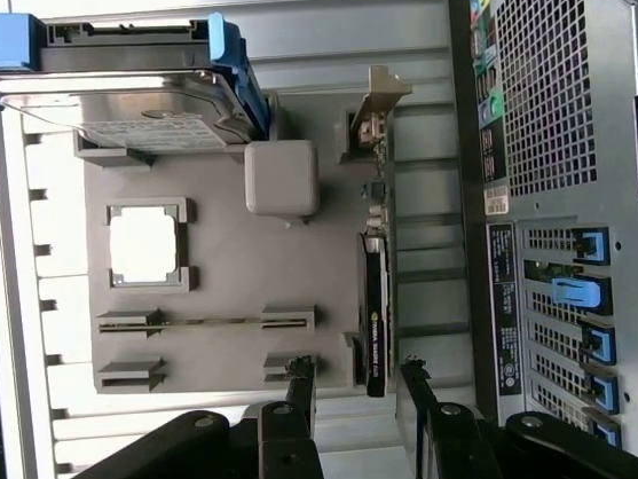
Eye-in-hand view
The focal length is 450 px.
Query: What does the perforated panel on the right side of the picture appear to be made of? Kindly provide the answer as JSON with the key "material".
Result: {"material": "metal"}
Query: How far into the scene is the spot at [472, 108], counting from the camera? I need it in millimeters.
Result: Around 304 mm.
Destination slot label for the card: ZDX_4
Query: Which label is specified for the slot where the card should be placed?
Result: ZDX_4
Query: Depth check: which is nearer the camera, the hard drive at [139, 107] or the spot at [203, 364]?
Result: The hard drive at [139, 107], by the look of it.
Query: Let me know the depth of the spot at [363, 14]. I need it in millimeters.
Result: About 322 mm.
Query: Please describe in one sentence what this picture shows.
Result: The picture shows a dark gripper in front of a grey board fitted with computer-like components, with a perforated metal panel bearing blue latches on the right.
